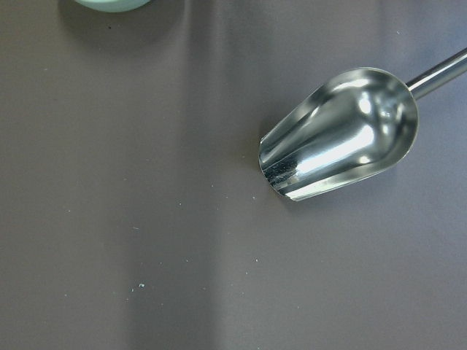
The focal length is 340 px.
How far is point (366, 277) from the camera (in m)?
0.335
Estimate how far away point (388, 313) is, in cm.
33.3
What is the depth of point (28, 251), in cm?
34.7
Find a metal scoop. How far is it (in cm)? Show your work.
Pixel: (352, 129)
Edge pixels: (345, 71), (392, 165)
Span in the image = sqrt((392 - 345)^2 + (165 - 71)^2) = 105 px
Actual span: about 9.5 cm
Distance from the camera = focal length * actual span / span in the image = 340 * 9.5 / 105 = 30.8 cm
